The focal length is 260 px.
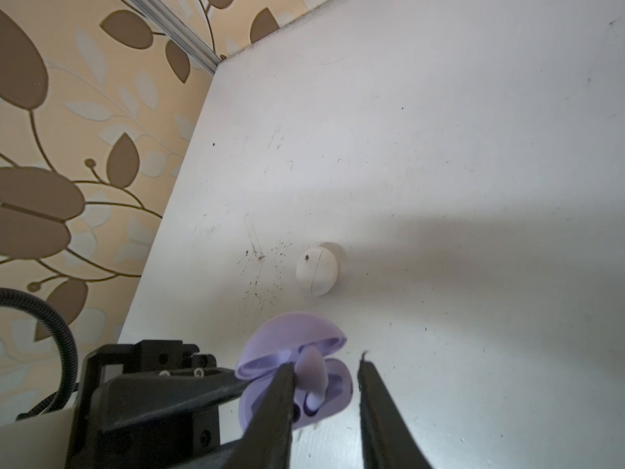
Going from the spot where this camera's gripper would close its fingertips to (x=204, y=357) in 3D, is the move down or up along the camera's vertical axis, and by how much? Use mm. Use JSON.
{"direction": "down", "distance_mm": 31}

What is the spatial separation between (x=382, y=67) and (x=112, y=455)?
40.6 centimetres

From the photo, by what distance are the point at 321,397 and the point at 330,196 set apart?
0.785 feet

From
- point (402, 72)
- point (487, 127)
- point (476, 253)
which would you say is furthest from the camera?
point (402, 72)

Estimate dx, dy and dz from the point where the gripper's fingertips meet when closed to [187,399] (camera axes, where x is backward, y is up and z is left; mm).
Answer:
(-31, -23, 62)

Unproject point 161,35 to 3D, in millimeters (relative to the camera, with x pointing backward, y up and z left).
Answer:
(-632, 443, 358)

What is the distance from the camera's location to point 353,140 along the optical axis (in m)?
0.33

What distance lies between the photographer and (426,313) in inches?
8.69

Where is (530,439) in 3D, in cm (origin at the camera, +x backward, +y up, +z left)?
(-16.4, -12.3, -13.9)

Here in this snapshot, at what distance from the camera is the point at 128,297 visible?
61.1cm

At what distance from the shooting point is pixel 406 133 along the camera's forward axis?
0.930 ft

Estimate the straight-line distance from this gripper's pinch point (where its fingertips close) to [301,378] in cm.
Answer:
1.0

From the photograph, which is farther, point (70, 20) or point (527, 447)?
point (70, 20)

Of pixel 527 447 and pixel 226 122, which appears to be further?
pixel 226 122

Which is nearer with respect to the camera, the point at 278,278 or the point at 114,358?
the point at 114,358

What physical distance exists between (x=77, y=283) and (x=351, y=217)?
573 millimetres

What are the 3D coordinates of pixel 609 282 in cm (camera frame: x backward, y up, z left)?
(-16.0, -2.9, -19.2)

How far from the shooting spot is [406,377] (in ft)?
0.71

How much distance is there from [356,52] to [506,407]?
1.359 ft

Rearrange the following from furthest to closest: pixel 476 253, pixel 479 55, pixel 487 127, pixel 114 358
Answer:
1. pixel 479 55
2. pixel 487 127
3. pixel 476 253
4. pixel 114 358

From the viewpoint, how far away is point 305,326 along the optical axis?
11.4 cm

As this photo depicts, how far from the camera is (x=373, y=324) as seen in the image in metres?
0.24

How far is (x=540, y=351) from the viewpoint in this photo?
0.17 meters

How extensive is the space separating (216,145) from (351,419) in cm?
49.9

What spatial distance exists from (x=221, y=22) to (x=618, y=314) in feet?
2.56

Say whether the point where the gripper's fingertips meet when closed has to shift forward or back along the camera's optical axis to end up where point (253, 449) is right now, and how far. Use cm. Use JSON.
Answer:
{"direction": "back", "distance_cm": 3.5}

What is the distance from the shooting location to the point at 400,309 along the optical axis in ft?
0.77
